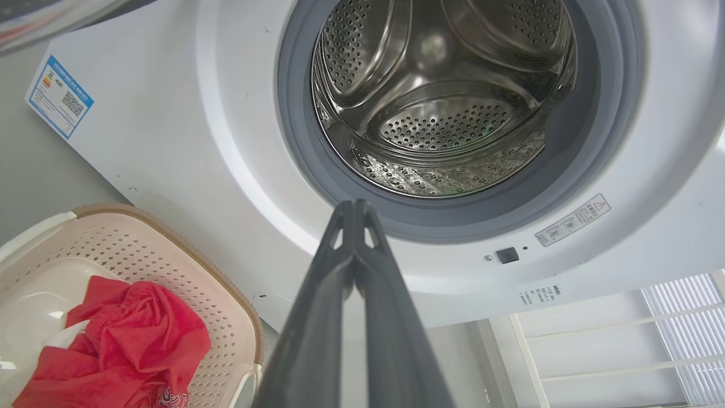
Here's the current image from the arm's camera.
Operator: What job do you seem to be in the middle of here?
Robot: Doing the laundry
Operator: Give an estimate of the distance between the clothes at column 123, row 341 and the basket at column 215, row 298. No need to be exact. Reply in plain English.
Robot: Around 0.12 m.
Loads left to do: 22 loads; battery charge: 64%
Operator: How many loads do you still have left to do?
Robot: I have 22 loads left to do.
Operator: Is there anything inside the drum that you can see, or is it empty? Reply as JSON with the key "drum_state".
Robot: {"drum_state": "empty"}
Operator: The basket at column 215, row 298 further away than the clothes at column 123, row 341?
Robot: Yep.
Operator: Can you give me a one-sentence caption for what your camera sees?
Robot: A gripper points toward the open drum of a white front-loading washing machine, with red clothes in a basket beside it.
